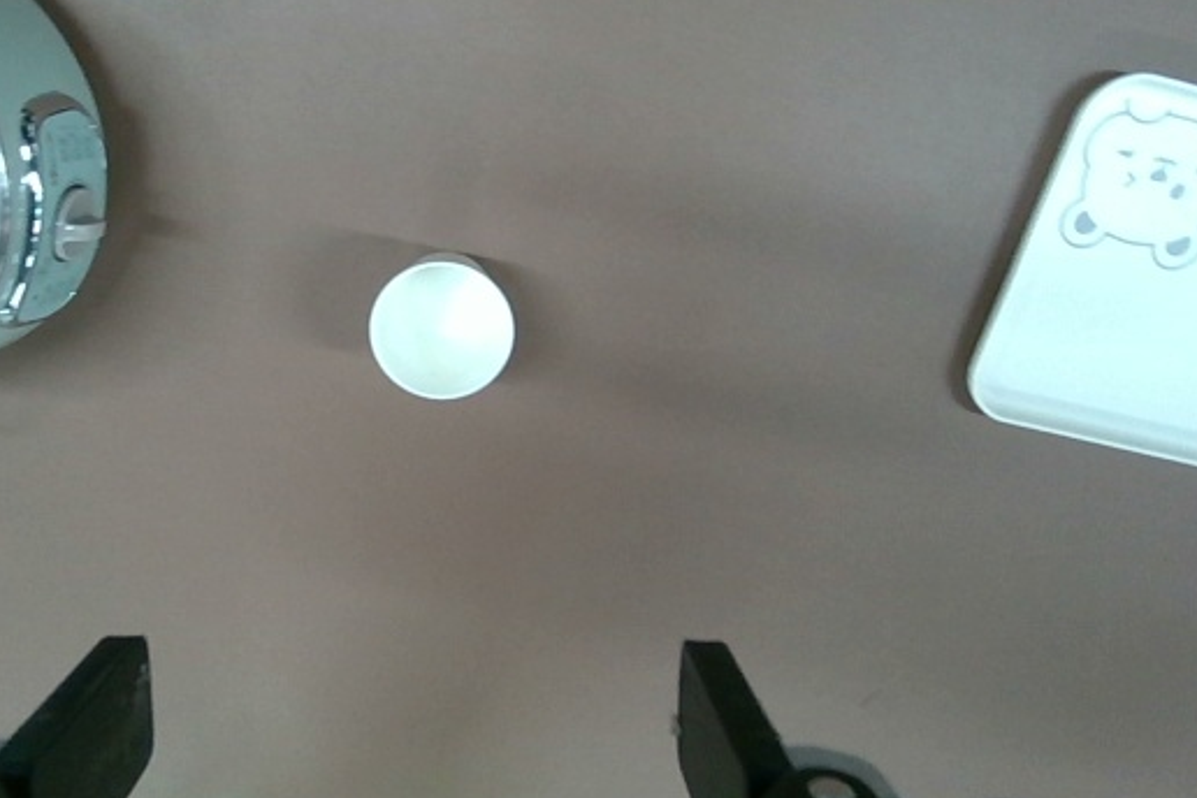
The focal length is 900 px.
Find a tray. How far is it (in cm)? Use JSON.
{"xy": [1103, 305], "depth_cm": 56.3}
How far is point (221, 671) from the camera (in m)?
0.644
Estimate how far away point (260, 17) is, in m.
0.516
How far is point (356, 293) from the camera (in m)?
0.564
